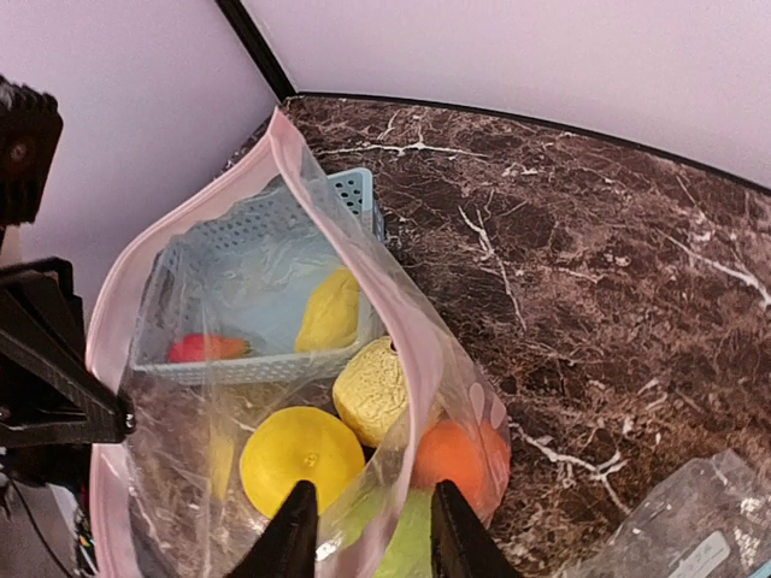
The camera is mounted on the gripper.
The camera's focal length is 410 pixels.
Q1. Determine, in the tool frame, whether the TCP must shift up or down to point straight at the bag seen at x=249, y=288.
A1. Down

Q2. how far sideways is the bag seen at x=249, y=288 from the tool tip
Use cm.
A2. Left: 15.9 centimeters

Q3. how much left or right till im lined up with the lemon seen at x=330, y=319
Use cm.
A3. Left: 4.2 centimeters

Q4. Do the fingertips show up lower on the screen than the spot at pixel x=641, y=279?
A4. Yes

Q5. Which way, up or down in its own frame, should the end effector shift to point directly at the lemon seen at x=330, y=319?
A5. Down

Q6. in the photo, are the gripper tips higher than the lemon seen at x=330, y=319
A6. No

